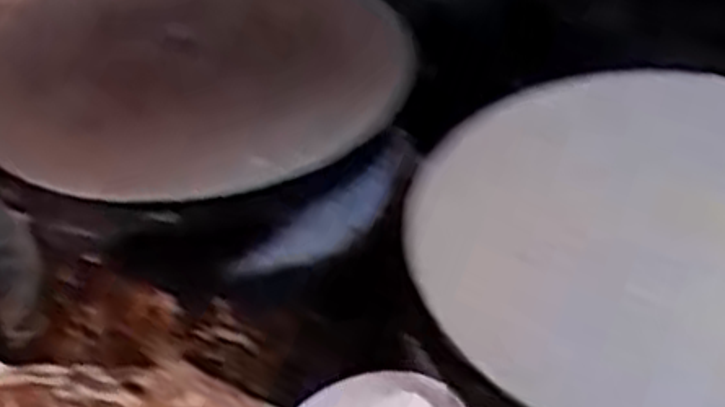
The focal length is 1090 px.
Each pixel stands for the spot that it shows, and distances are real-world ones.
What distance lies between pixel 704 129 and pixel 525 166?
0.702 feet

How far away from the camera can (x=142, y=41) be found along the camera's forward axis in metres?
1.048

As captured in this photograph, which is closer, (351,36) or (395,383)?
(395,383)

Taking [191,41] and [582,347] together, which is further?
[191,41]

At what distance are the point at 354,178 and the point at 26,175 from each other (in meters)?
0.268

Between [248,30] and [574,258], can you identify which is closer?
[574,258]

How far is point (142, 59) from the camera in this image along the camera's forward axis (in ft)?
3.369

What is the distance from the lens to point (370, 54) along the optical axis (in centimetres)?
96.2

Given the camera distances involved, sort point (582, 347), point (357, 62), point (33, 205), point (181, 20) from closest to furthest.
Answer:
point (582, 347), point (33, 205), point (357, 62), point (181, 20)

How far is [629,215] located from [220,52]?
1.567 feet

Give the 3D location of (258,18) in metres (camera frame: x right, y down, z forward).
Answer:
(-0.103, -0.183, 1.072)

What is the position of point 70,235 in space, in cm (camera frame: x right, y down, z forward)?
(-23.4, 2.5, 86.7)

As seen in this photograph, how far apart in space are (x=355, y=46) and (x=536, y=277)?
1.071 ft

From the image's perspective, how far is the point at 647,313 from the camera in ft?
2.309

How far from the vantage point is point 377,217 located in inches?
36.41

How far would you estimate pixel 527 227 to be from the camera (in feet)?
2.459

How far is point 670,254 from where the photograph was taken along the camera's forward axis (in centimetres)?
69.3

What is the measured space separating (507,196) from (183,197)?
239 mm

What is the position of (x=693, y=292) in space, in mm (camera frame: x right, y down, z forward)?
(210, 56, 692)

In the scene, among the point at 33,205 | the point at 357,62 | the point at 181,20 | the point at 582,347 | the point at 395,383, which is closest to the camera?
the point at 395,383

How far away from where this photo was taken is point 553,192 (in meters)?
0.741

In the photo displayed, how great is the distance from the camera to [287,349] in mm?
938

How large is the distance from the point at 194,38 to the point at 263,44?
6.9 centimetres
